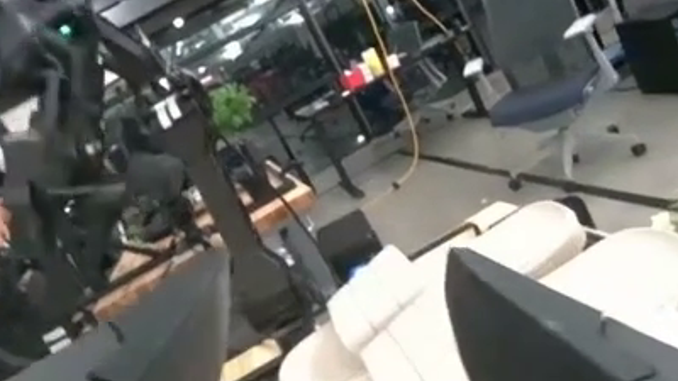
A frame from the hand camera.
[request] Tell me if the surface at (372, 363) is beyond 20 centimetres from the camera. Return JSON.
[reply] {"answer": true}
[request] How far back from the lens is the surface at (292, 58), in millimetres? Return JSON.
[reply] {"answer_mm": 4685}
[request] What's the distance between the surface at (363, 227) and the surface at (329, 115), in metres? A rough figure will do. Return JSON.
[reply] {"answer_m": 2.62}
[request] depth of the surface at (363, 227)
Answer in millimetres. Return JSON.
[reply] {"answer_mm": 2318}
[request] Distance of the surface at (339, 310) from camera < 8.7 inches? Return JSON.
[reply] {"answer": false}
